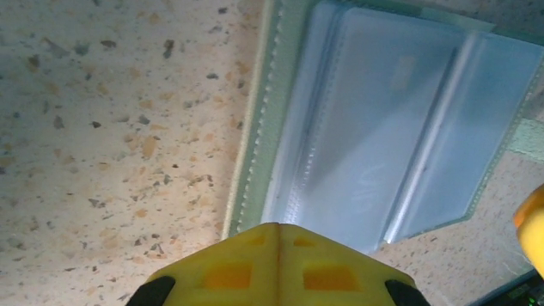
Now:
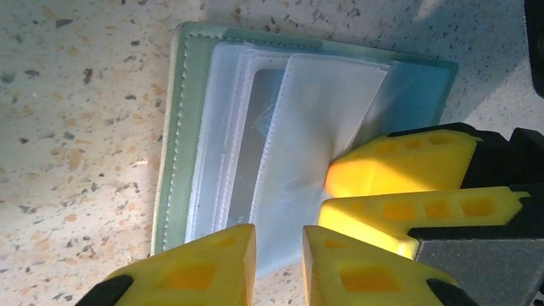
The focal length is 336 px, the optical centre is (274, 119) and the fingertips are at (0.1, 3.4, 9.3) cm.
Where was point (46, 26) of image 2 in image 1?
out of view
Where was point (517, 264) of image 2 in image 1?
out of view
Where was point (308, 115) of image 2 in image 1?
[398, 95]
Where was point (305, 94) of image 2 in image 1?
[399, 68]
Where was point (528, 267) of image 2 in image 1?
out of view
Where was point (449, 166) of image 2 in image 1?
out of view
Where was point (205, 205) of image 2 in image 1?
[284, 195]
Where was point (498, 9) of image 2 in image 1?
out of view
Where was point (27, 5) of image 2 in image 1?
out of view
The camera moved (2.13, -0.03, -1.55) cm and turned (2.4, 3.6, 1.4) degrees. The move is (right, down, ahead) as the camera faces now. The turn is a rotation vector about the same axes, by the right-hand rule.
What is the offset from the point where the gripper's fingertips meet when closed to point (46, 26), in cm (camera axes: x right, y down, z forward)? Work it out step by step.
Same point in image 1: out of view, so can't triangulate
Depth ≈ 8.0 cm
Right of the camera = (x - centre x) × depth / focal length = (46 - 274) × 8.0 / 336 = -5.4 cm
Down from the camera = (y - centre y) × depth / focal length = (26 - 119) × 8.0 / 336 = -2.2 cm
Offset = (right, down, depth) - fingertips = (-5.4, -2.2, 8.0) - (0.1, 3.4, 9.3) = (-5.5, -5.6, -1.3) cm
Between the fingers? no
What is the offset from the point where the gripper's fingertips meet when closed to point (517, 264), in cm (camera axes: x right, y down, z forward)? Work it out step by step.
Same point in image 1: out of view, so can't triangulate
Depth ≈ 8.9 cm
Right of the camera = (x - centre x) × depth / focal length = (517 - 274) × 8.9 / 336 = 6.4 cm
Down from the camera = (y - centre y) × depth / focal length = (264 - 119) × 8.9 / 336 = 3.8 cm
Offset = (right, down, depth) - fingertips = (6.4, 3.8, 8.9) - (0.1, 3.4, 9.3) = (6.3, 0.4, -0.4) cm
Between the fingers? no
